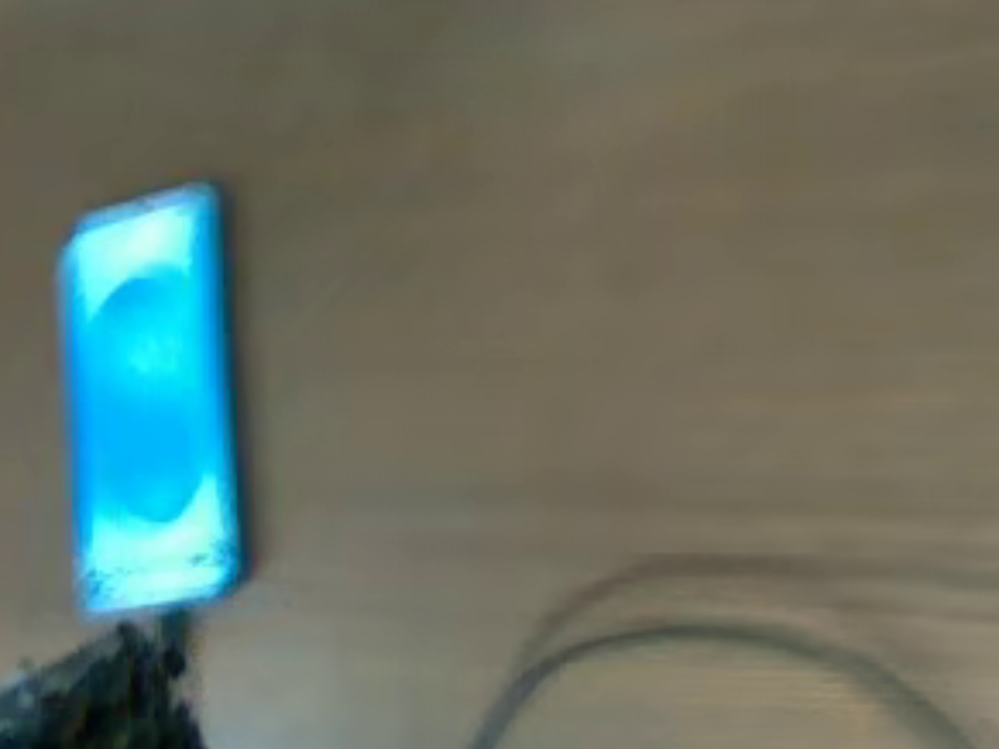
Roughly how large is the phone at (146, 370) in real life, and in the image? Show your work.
Real span ≈ 16.2 cm
Edge pixels: (136, 201), (162, 606)
Span in pixels = √((162 − 136)² + (606 − 201)²) = 406 px
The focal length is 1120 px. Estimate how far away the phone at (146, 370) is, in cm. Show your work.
Depth = focal length × real span ÷ span in pixels = 1120 × 16.2 ÷ 406 = 44.7 cm
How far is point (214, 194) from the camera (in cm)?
45.7
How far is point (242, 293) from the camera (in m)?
0.445
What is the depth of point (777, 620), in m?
0.359
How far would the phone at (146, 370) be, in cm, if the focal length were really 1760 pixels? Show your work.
Depth = focal length × real span ÷ span in pixels = 1760 × 16.2 ÷ 406 = 70.2 cm
